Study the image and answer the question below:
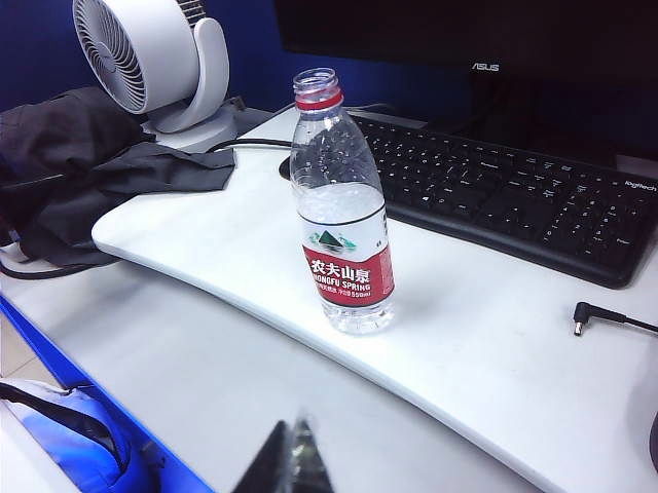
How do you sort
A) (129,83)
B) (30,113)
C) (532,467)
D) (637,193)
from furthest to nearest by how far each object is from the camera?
(129,83) > (30,113) > (637,193) > (532,467)

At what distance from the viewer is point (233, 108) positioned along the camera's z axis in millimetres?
1035

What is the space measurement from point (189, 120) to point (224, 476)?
24.20 inches

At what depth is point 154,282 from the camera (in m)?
0.58

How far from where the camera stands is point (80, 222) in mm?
646

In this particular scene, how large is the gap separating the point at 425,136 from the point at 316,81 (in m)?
0.36

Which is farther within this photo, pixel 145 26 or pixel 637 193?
pixel 145 26

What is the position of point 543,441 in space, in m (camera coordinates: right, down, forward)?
(0.145, 0.136, 0.326)

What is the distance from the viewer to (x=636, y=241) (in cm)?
43.6

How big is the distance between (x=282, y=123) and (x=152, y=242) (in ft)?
1.11

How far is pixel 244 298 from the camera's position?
48.2 centimetres

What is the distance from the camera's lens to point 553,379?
36.2 cm

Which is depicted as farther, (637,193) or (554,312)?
(637,193)

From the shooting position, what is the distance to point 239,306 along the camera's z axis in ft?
1.61

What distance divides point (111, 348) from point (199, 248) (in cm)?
14.4

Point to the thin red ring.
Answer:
(320, 104)

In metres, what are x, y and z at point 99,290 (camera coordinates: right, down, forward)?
(-0.296, 0.057, 0.590)

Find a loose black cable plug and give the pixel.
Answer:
[584,318]

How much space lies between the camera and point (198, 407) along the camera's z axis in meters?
0.43
